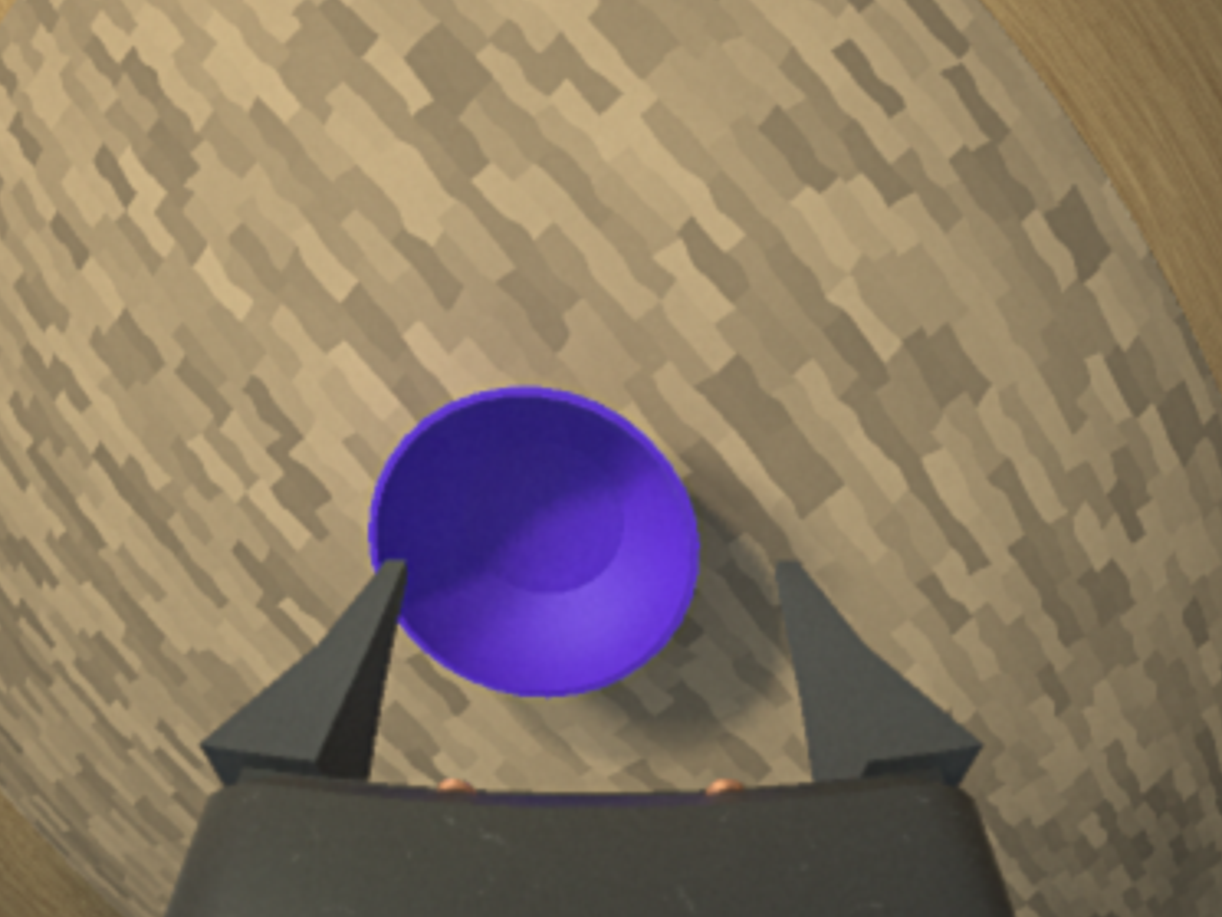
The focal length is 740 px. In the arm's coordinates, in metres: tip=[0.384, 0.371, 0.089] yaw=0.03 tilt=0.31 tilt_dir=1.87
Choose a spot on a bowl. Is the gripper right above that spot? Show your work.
Bowl: at (537, 540)
Going straight down, the gripper lands at: (619, 438)
Offset right in the picture ≈ -0.032 m
Offset up in the picture ≈ -0.046 m
Picture right, in the arm's axes = (cos(yaw), sin(yaw)) = (cos(0.03), sin(0.03)) = (1.000, 0.030)
Picture up, in the arm's axes = (-sin(yaw), cos(yaw)) = (-0.030, 1.000)
Move = offset right × picture right + offset up × picture up = -0.032 × (1.000, 0.030) + (-0.046) × (-0.030, 1.000) = (-0.031, -0.047) m
Target = tip + move = (0.384, 0.371) + (-0.031, -0.047) = (0.353, 0.324) m
Distance to move = √((-0.031)² + (-0.047)²) = 0.056 m
Lined up (within 0.02 m)? 0.056 ≥ 0.02, so no
